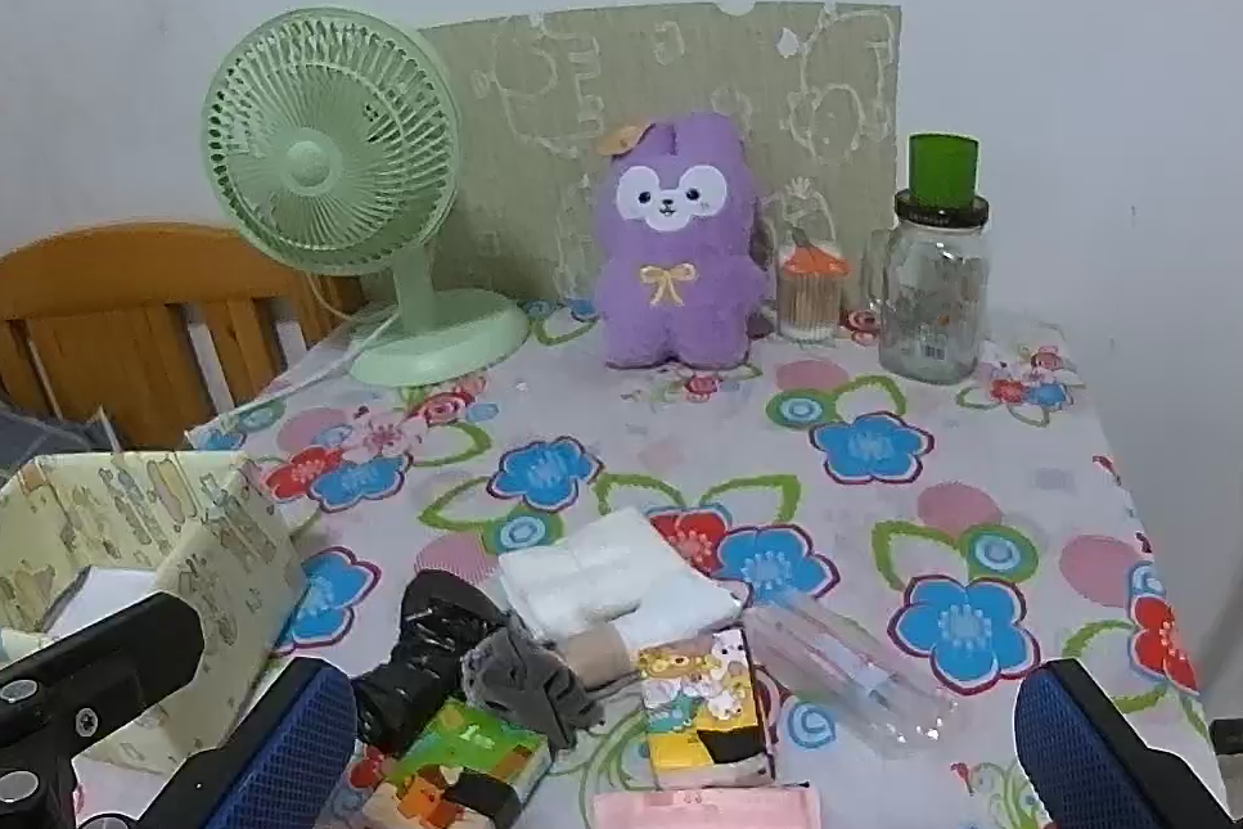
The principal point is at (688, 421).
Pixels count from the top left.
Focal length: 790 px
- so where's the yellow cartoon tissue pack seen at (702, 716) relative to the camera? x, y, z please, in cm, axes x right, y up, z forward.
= (0.7, -11.7, 32.1)
